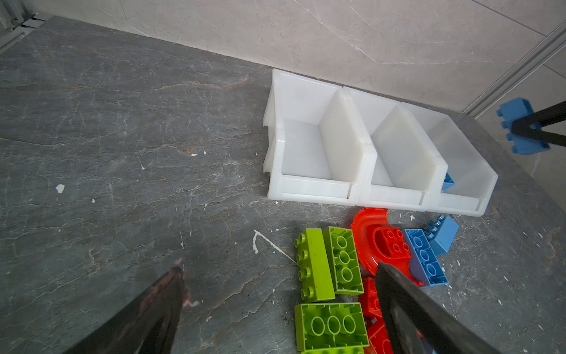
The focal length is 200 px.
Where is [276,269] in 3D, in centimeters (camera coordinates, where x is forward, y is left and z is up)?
(21.5, 0.6, -10.2)

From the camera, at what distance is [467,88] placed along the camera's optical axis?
624 mm

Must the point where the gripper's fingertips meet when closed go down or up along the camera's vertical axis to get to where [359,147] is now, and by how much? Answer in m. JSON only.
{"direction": "up", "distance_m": 0.078}

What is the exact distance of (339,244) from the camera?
0.240 m

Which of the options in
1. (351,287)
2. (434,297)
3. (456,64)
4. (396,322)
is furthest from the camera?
(456,64)

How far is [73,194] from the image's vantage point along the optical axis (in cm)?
20.1

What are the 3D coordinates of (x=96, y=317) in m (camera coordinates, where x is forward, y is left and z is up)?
(0.157, 0.147, -0.110)

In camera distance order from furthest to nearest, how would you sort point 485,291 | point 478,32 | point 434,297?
point 478,32 → point 485,291 → point 434,297

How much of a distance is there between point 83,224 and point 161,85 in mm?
225

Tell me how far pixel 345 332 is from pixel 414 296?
0.477 ft

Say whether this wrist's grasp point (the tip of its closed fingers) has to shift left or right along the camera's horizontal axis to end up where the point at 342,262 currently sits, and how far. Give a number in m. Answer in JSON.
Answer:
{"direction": "right", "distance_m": 0.069}

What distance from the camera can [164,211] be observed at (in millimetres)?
217

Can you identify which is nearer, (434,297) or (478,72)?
(434,297)

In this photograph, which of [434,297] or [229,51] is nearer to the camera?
[434,297]

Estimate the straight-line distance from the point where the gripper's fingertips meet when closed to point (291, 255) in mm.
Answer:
141

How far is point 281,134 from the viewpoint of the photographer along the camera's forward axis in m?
0.228

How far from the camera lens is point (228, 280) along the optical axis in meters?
0.196

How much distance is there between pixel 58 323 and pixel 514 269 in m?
0.568

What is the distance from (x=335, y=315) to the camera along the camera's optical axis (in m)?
0.190

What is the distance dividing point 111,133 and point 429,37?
691mm

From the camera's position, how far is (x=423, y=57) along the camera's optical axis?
53.4cm

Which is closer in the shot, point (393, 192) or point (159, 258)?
point (159, 258)

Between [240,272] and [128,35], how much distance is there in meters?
0.453

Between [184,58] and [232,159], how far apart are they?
0.244 metres

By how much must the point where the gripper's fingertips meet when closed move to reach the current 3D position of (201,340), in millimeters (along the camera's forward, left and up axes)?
(72, 67, -84)

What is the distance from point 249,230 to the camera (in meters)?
0.230

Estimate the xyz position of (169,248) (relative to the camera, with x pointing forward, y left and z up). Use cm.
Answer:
(19.7, 11.3, -7.4)
